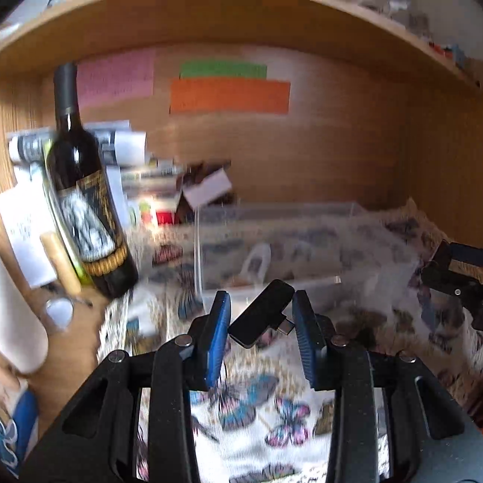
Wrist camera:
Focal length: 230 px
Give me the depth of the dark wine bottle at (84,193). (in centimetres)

approx. 17.3 cm

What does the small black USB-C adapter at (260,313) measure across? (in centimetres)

approx. 2.0 cm

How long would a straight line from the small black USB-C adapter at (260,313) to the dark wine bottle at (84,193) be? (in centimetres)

approx. 20.3 cm

